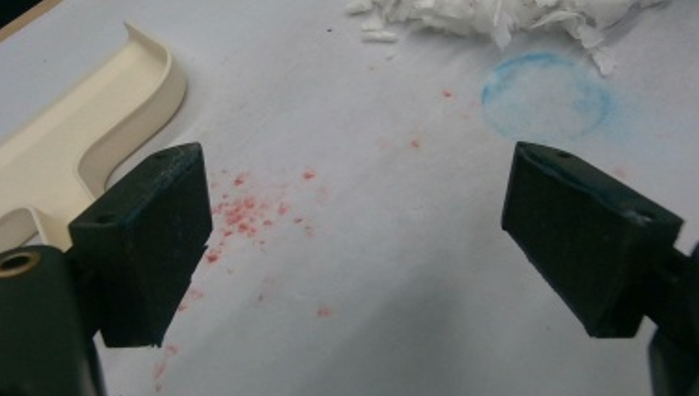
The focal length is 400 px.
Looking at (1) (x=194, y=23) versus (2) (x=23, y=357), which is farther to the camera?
(1) (x=194, y=23)

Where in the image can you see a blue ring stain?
(545, 97)

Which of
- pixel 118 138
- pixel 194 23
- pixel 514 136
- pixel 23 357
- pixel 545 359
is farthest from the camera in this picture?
pixel 194 23

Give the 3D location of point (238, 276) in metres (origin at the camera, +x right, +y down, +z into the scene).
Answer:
(-0.042, 0.029, 0.151)

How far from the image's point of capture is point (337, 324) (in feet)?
0.435

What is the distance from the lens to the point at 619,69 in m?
0.159

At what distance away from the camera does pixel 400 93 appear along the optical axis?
180mm

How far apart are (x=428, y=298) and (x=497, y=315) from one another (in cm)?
2.1

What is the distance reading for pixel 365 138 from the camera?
0.564ft

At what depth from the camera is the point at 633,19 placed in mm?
171

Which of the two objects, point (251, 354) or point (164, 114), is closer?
point (251, 354)

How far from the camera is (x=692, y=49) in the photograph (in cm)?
15.6

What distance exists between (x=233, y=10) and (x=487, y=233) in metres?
0.218

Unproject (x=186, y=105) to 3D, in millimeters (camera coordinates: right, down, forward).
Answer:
(-88, -50, 215)

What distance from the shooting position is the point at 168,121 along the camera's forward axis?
0.211 m

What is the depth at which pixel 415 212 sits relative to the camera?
0.147 metres

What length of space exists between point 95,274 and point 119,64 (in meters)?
0.229

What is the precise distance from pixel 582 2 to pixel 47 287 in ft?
0.711
